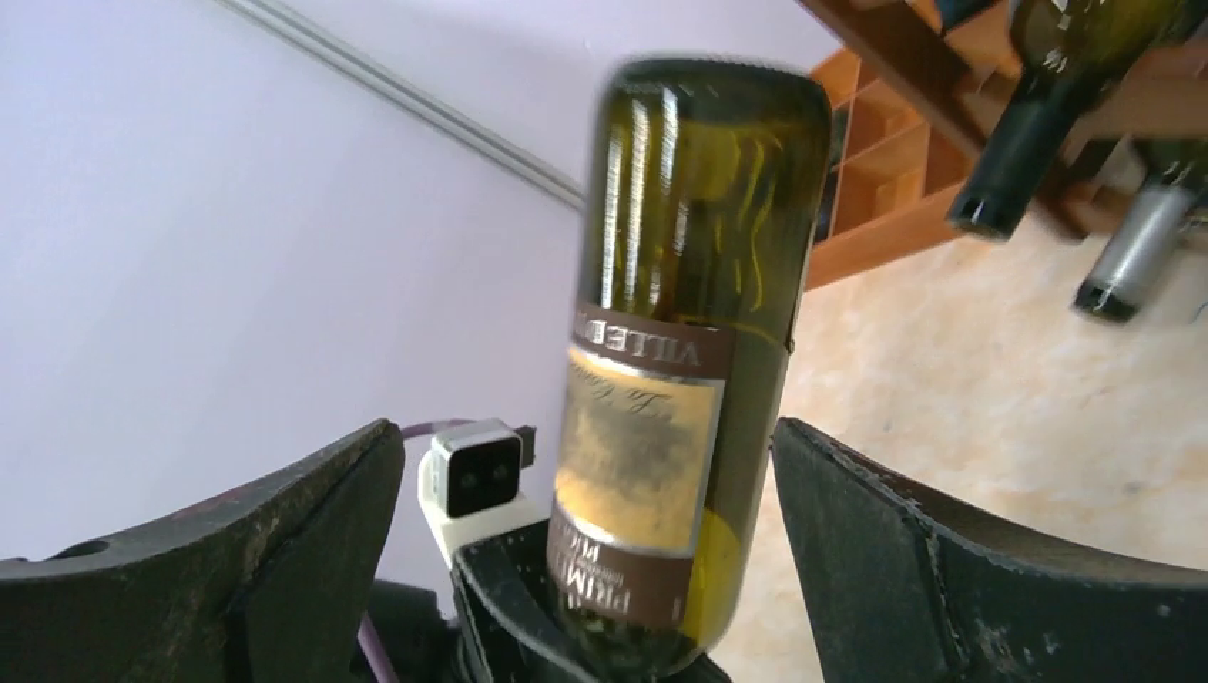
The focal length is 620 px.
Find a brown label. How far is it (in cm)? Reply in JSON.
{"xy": [647, 366], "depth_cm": 18.0}
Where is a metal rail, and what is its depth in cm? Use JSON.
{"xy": [472, 134], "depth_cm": 91.6}
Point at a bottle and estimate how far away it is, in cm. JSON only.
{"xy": [1143, 245], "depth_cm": 31.4}
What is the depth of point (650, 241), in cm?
17.6
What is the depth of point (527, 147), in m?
0.933
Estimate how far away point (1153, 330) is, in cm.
33.1
